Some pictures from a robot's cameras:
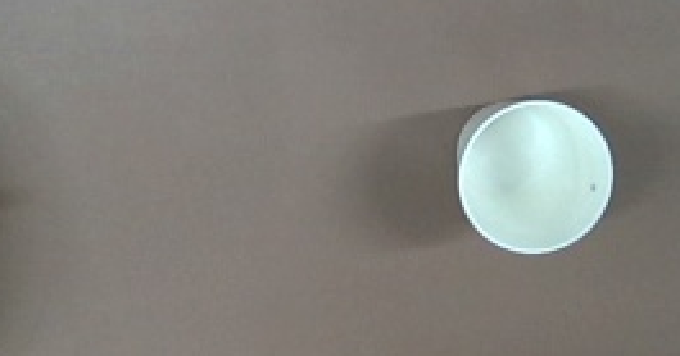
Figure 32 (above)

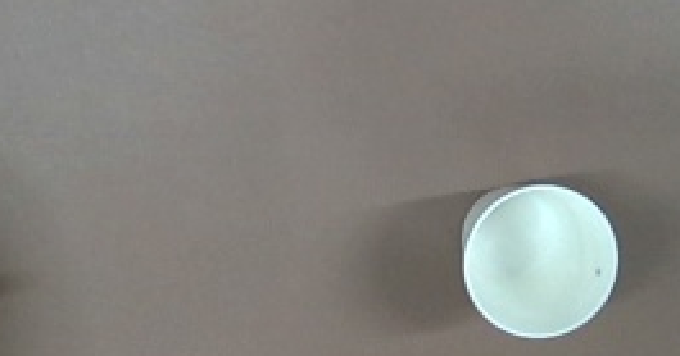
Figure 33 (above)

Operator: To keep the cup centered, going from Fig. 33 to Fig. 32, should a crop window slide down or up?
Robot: up
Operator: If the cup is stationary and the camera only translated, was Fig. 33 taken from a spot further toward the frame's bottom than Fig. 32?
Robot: no
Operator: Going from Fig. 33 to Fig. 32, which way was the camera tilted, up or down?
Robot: down
